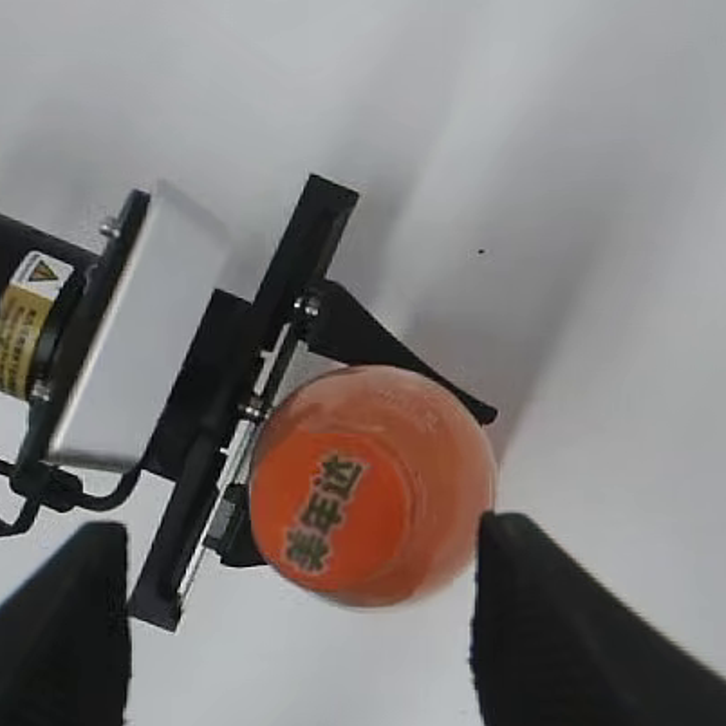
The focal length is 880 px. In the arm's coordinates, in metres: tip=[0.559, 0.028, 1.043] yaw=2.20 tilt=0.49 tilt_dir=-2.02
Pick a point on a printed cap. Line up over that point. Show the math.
Printed cap: at (327, 493)
Spot straight below the gripper: (352, 544)
Error right in the image ≈ -0.004 m
Error up in the image ≈ 0.008 m
Image right, in the arm's axes = (cos(yaw), sin(yaw)) = (cos(2.20), sin(2.20)) = (-0.589, 0.808)
Image up, in the arm's axes = (-sin(yaw), cos(yaw)) = (-0.808, -0.589)
Move = error right * image right + error up * image up = -0.004 * (-0.589, 0.808) + 0.008 * (-0.808, -0.589) = (-0.004, -0.008) m
New position = tip + move = (0.559, 0.028) + (-0.004, -0.008) = (0.555, 0.020) m
Length of the move = sqrt((-0.004)^2 + (-0.008)^2) = 0.009 m
Already lined up (within 0.02 m)? 0.009 < 0.02, so yes
